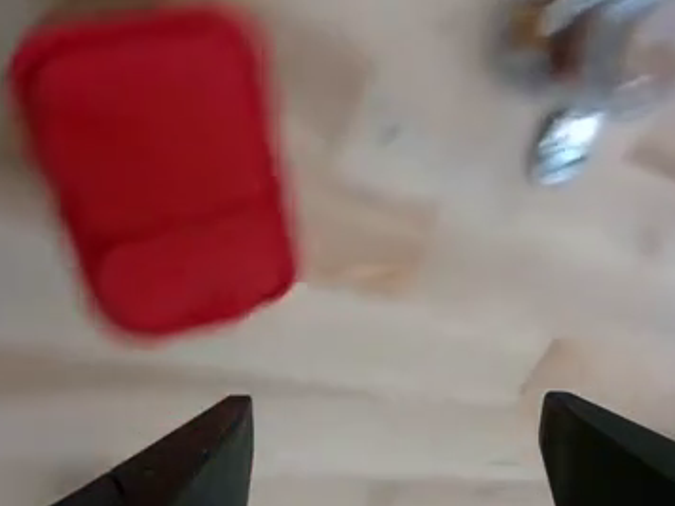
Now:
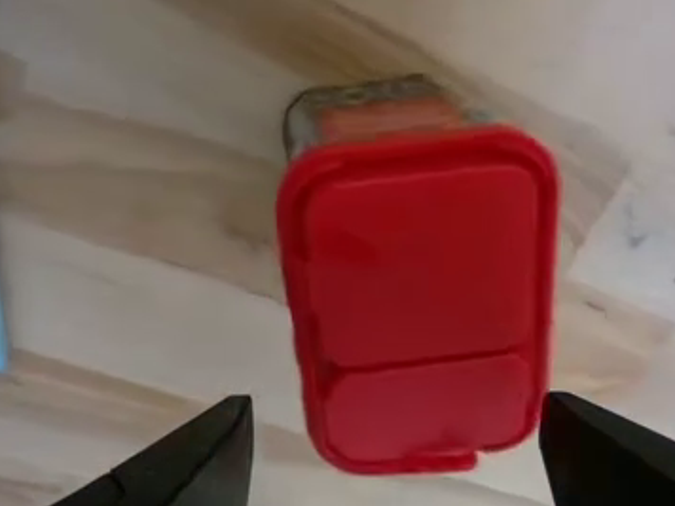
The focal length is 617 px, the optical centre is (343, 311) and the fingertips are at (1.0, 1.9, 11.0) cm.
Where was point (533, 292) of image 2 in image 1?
[258, 142]
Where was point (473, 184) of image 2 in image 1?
[190, 47]
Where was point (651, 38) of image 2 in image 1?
out of view
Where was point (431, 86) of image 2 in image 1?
out of view
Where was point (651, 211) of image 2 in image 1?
[396, 106]
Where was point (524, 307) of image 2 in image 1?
[254, 157]
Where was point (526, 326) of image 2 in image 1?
[258, 173]
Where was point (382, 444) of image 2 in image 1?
[163, 313]
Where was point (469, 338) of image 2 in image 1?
[216, 195]
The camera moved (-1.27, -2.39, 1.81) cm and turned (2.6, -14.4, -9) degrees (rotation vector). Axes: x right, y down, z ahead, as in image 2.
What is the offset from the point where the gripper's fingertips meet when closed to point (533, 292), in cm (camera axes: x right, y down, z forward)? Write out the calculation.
In image 1: (258, 142)
Lens distortion: small
Corrected for the turn = (258, 142) rotated by (-2.6, 14.4, 9) degrees = (439, 173)
Parallax in y = 173 - 292 = -119 px
Pixels from centre = 173 - 311 = -138 px
Depth = (focal length · move down - pixels from centre · move ahead) / parallax = (617 · (-2.39) - (-138) · 1.81) / (-119) = (-1474.63 - (-249.78)) / (-119) = -1224.85 / (-119) = 10.3 cm
Right of the camera = (x - centre x) · depth / focal length = (533 - 343) · 10.3 / 617 = 3.2 cm
Down from the camera = (y - centre y) · depth / focal length = (292 - 311) · 10.3 / 617 = -0.3 cm
Offset = (right, down, depth) - fingertips = (3.2, -0.3, 10.3) - (1.0, 1.9, 11.0) = (2.2, -2.2, -0.7) cm
Between the fingers? no
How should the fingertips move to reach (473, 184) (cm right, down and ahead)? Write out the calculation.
In image 1: (190, 47)
Lens distortion: small
Corrected for the turn = (190, 47) rotated by (-2.6, 14.4, 9) degrees = (388, 77)
Parallax in y = 77 - 184 = -107 px
Pixels from centre = 77 - 311 = -234 px
Depth = (focal length · move down - pixels from centre · move ahead) / parallax = (617 · (-2.39) - (-234) · 1.81) / (-107) = (-1474.63 - (-423.54)) / (-107) = -1051.09 / (-107) = 9.8 cm
Right of the camera = (x - centre x) · depth / focal length = (473 - 343) · 9.8 / 617 = 2.1 cm
Down from the camera = (y - centre y) · depth / focal length = (184 - 311) · 9.8 / 617 = -2.0 cm
Offset = (right, down, depth) - fingertips = (2.1, -2.0, 9.8) - (1.0, 1.9, 11.0) = (1.1, -3.9, -1.2) cm
Between the fingers? no
